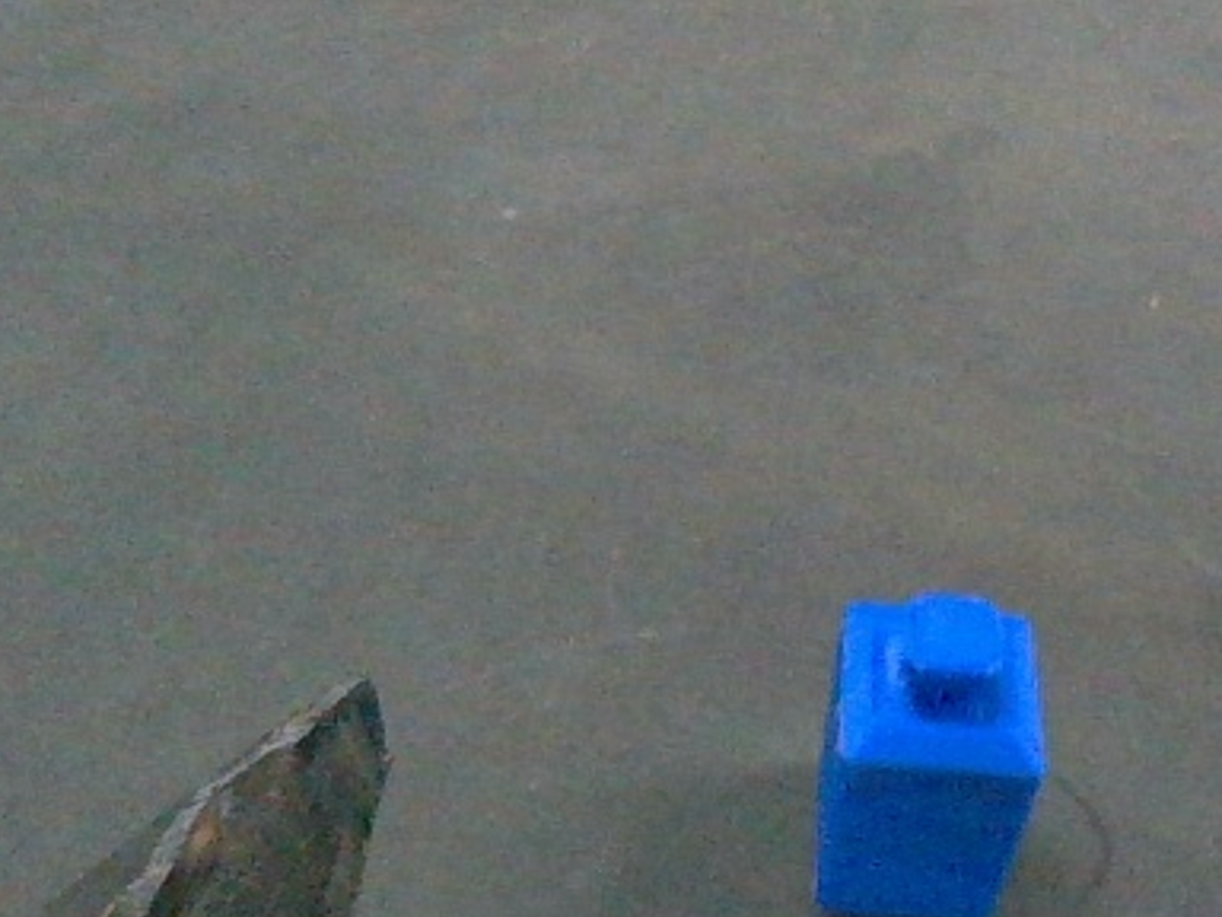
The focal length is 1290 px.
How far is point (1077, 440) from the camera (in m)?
0.48
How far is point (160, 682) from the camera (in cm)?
37.1
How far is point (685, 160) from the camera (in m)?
0.62
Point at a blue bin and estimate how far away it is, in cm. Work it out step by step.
Pixel: (937, 740)
Edges: (826, 747), (1044, 769)
Apparent size = √((1044 - 826)² + (769 - 747)²) = 219 px
Real size ≈ 4.9 cm
Depth = focal length · real size / apparent size = 1290 · 4.9 / 219 = 28.9 cm
